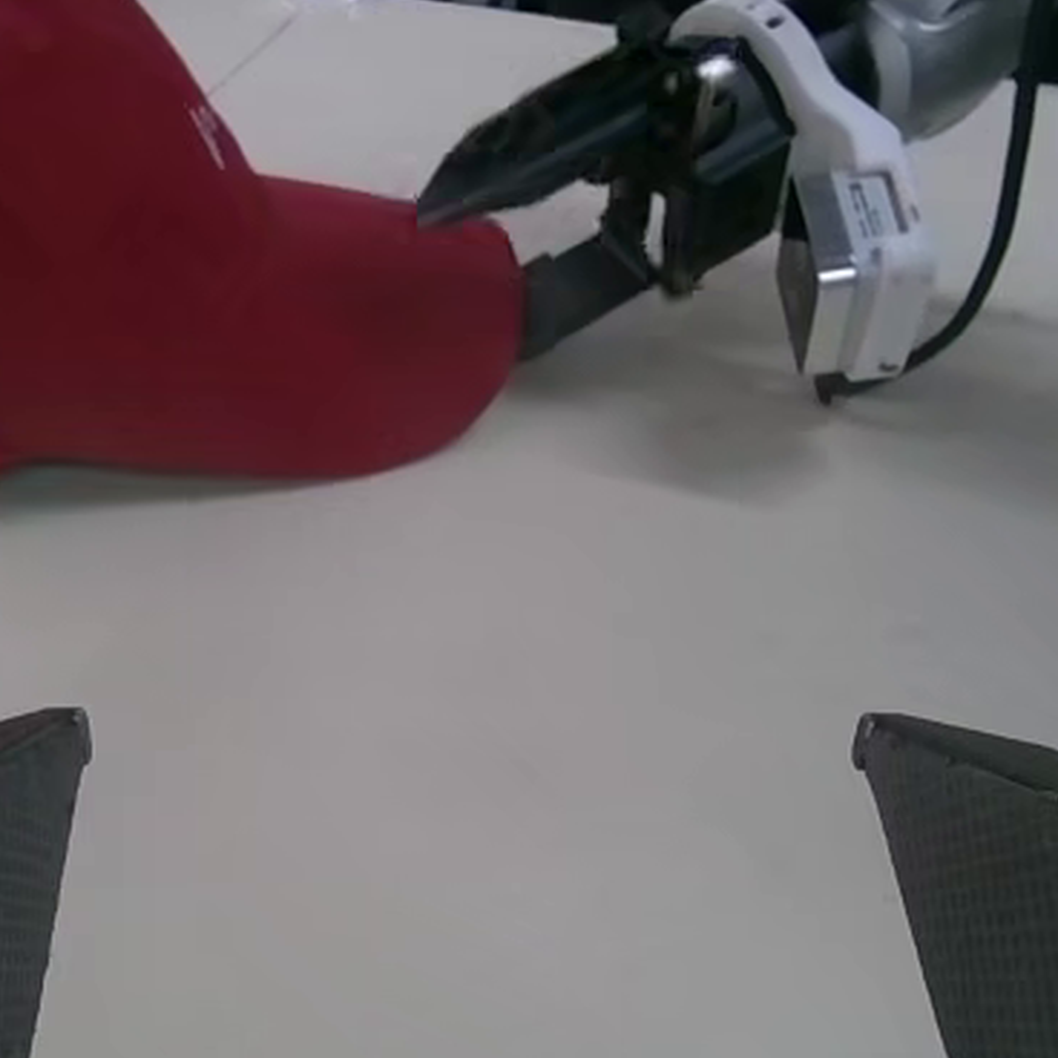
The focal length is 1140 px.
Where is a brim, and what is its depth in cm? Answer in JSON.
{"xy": [366, 343], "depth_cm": 31.3}
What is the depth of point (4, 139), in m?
0.260
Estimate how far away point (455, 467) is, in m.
0.313
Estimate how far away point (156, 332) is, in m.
0.289
